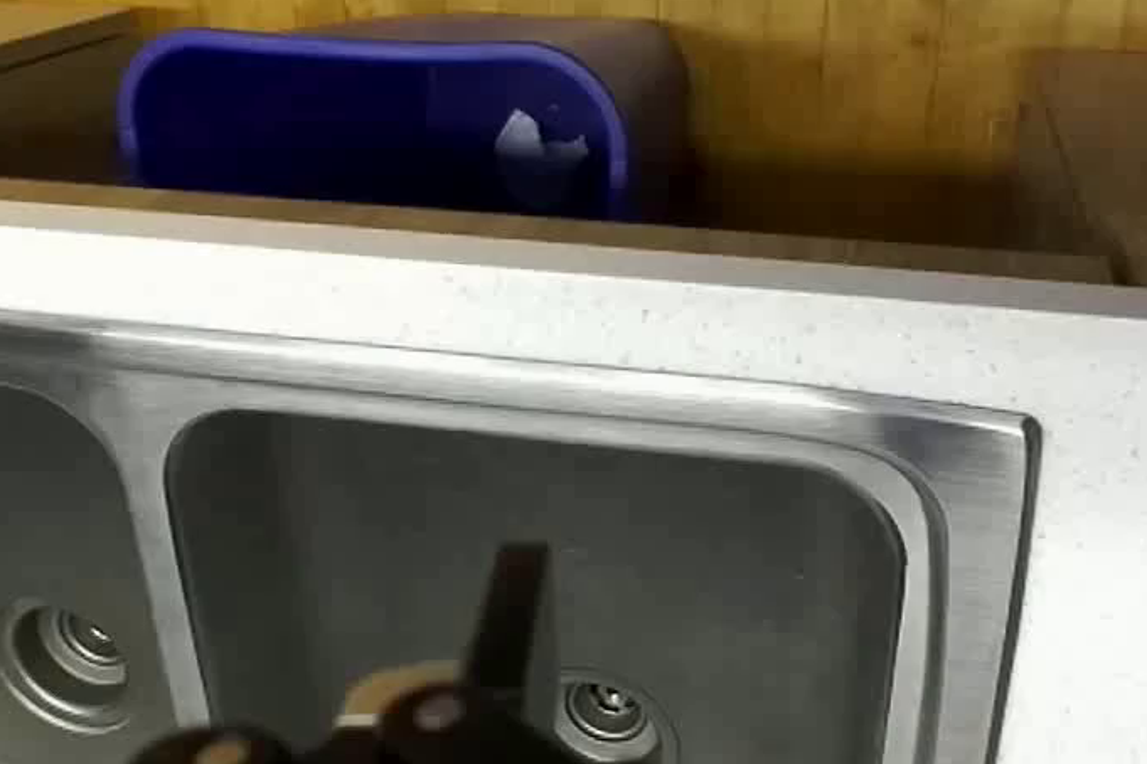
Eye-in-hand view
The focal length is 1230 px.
What's the minimum gripper opening that fits around the round drain @ (x=61, y=662), in cm?
roughly 9 cm

